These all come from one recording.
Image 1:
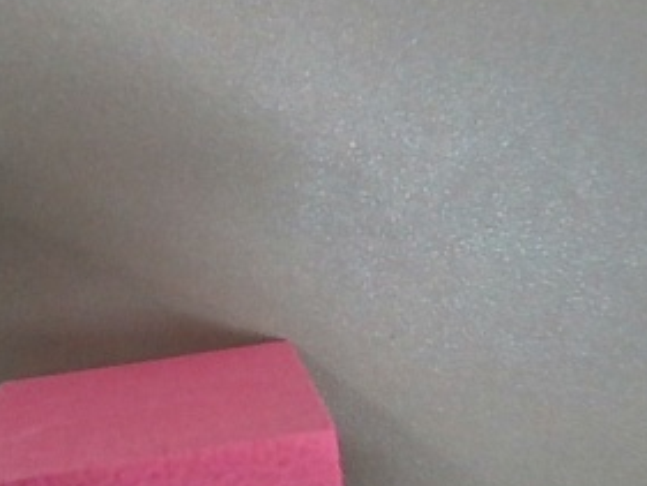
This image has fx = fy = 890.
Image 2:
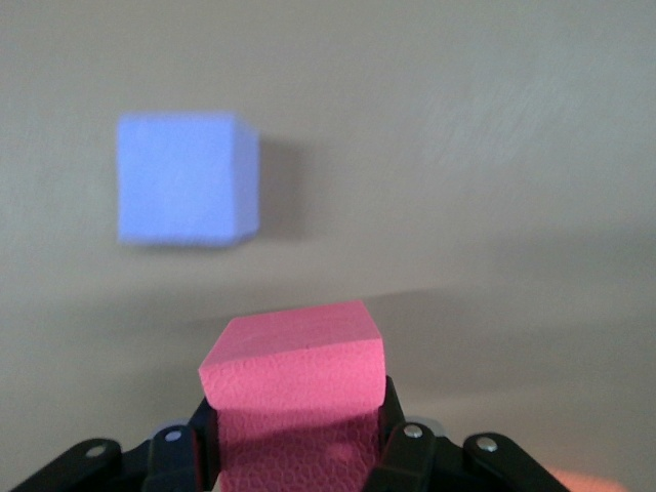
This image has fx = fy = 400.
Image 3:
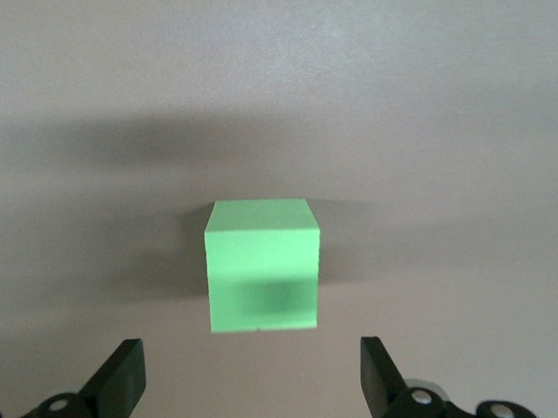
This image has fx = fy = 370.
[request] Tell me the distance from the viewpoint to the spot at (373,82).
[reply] 22.0 centimeters.
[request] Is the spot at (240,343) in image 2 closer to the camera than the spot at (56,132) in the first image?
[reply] Yes.
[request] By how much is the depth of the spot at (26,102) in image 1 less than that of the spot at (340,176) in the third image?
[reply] 7.0 centimeters.
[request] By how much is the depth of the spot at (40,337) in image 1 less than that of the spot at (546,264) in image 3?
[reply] 9.5 centimeters.
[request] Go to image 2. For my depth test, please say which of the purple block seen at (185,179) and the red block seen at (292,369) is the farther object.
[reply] The purple block.
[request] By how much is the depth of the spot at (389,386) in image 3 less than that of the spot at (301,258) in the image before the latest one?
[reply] 14.1 centimeters.
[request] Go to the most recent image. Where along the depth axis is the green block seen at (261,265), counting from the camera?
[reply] 18.5 centimeters.
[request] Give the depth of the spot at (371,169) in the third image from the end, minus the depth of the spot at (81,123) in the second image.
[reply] -7.0 centimeters.
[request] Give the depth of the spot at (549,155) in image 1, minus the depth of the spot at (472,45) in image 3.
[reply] -3.4 centimeters.
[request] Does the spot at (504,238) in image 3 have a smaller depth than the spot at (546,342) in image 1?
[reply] No.
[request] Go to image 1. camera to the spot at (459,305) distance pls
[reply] 18.3 centimeters.
